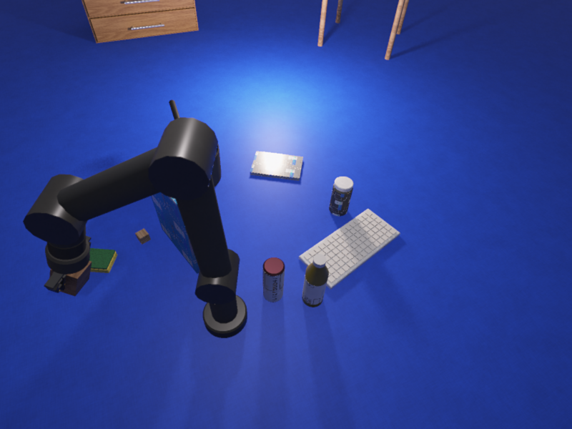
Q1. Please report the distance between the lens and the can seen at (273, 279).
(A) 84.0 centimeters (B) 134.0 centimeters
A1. (A) 84.0 centimeters

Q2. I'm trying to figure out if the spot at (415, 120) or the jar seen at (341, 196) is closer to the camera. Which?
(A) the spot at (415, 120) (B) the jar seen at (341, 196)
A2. (B) the jar seen at (341, 196)

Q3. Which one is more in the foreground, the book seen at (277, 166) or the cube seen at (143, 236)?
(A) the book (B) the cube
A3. (B) the cube

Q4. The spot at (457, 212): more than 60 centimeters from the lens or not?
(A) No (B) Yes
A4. (B) Yes

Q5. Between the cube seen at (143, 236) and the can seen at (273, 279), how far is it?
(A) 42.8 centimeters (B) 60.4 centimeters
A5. (A) 42.8 centimeters

